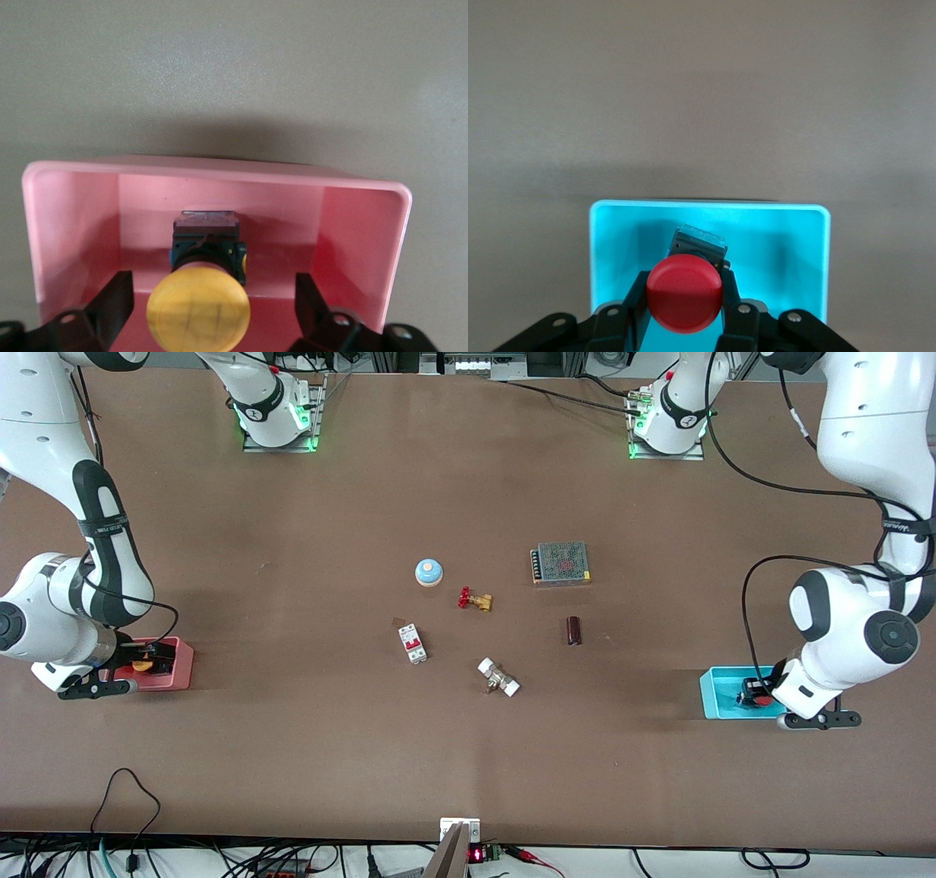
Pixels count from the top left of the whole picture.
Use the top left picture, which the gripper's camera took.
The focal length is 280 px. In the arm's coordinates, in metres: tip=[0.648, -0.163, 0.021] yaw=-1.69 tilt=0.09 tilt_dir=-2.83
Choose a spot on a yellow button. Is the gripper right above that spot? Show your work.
Yellow button: pixel (198, 312)
Where the gripper would land: (217, 258)
Error right in the image ~ -0.006 m
Error up in the image ~ 0.022 m (measured parallel to the ground, though from here the point appears below the landing spot)
Image right, in the arm's axes = (cos(yaw), sin(yaw)) = (cos(-1.69), sin(-1.69)) = (-0.119, -0.993)
Image up, in the arm's axes = (-sin(yaw), cos(yaw)) = (0.993, -0.119)
Move = error right * image right + error up * image up = -0.006 * (-0.119, -0.993) + 0.022 * (0.993, -0.119) = (0.023, 0.003) m
New position = tip + move = (0.648, -0.163) + (0.023, 0.003) = (0.671, -0.160) m
Distance to move = sqrt(0.023**2 + 0.003**2) = 0.023 m
Lined up (within 0.02 m)? 0.023 >= 0.02, so no
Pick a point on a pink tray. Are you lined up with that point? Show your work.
Pink tray: pixel (73, 213)
Where the gripper would land: (217, 258)
Error right in the image ~ -0.063 m
Error up in the image ~ 0.051 m
Image right, in the arm's axes = (cos(yaw), sin(yaw)) = (cos(-1.69), sin(-1.69)) = (-0.119, -0.993)
Image up, in the arm's axes = (-sin(yaw), cos(yaw)) = (0.993, -0.119)
Move = error right * image right + error up * image up = -0.063 * (-0.119, -0.993) + 0.051 * (0.993, -0.119) = (0.058, 0.056) m
New position = tip + move = (0.648, -0.163) + (0.058, 0.056) = (0.706, -0.107) m
Distance to move = sqrt(0.058**2 + 0.056**2) = 0.081 m
Lined up (within 0.02 m)? 0.081 >= 0.02, so no
